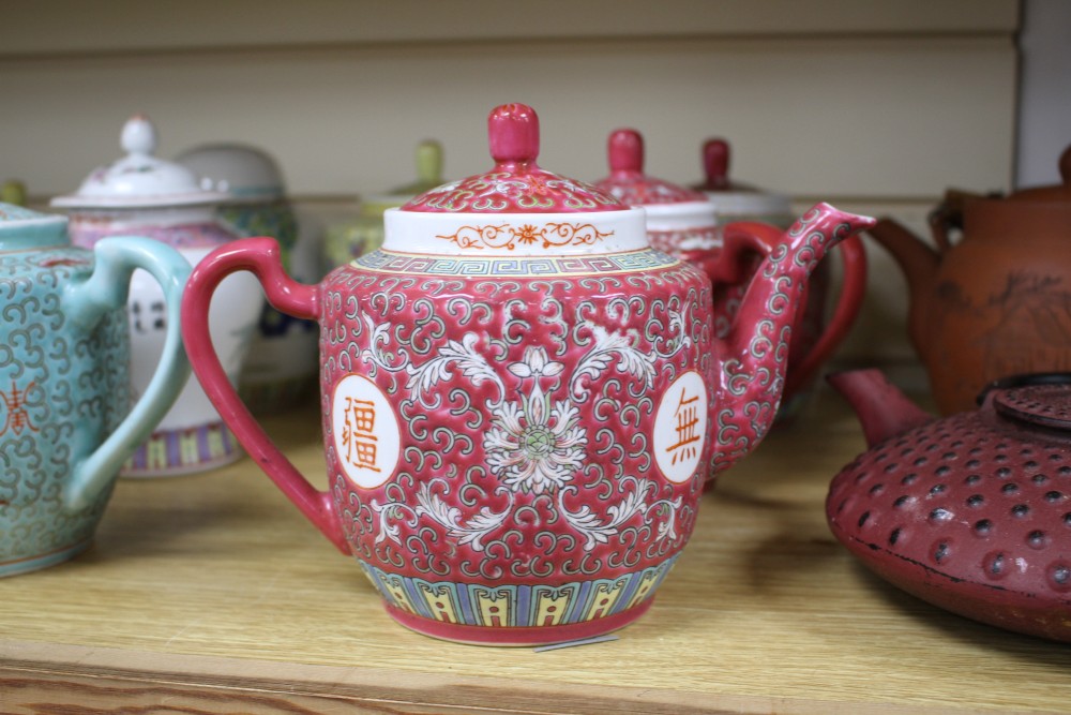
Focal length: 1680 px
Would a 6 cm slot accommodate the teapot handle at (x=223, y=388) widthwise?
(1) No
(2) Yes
(2)
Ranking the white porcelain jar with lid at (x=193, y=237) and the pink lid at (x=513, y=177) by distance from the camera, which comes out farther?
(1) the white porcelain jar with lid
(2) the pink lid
(1)
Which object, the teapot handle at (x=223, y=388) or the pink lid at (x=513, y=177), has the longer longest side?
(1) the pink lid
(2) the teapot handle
(2)
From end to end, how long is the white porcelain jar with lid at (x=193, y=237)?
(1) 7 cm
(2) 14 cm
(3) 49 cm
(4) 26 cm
(2)
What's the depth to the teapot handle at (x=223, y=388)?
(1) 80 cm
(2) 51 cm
(2)
